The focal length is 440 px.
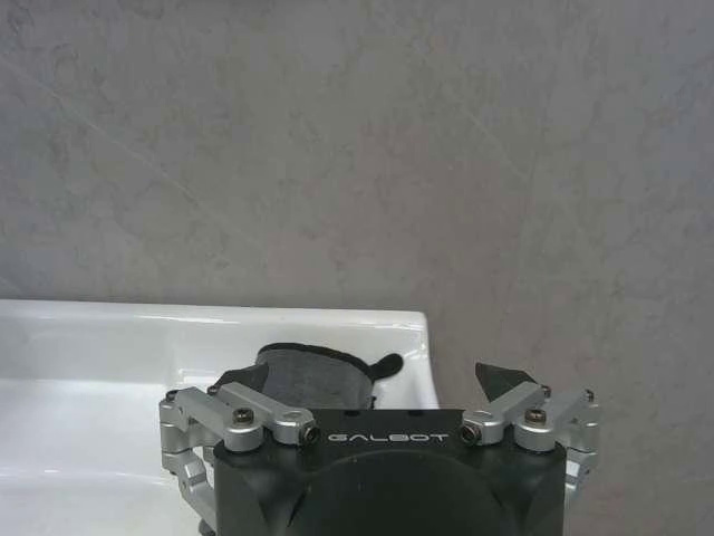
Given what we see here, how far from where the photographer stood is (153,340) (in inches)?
14.64

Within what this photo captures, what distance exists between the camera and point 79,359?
37.8cm

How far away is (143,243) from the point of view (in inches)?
14.57

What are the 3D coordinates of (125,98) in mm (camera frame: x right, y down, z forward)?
(-168, -129, 320)

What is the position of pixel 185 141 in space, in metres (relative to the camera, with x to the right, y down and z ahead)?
(-0.129, -0.101, 0.336)

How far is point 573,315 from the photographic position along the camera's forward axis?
1.392 feet

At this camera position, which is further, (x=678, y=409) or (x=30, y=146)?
(x=678, y=409)

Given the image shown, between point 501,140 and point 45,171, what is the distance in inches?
14.29

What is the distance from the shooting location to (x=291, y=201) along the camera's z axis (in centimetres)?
36.0

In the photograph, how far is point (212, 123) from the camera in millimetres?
331

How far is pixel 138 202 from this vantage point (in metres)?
0.355

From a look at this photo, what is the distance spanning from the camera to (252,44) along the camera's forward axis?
12.15 inches

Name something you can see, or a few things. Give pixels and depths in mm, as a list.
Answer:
- towel (315, 374): 322 mm

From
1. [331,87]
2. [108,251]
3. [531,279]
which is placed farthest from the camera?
[531,279]

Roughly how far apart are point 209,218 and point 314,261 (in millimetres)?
96

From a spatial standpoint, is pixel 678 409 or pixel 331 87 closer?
pixel 331 87

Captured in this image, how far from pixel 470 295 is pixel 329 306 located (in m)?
0.132

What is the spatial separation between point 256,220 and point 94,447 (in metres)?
0.216
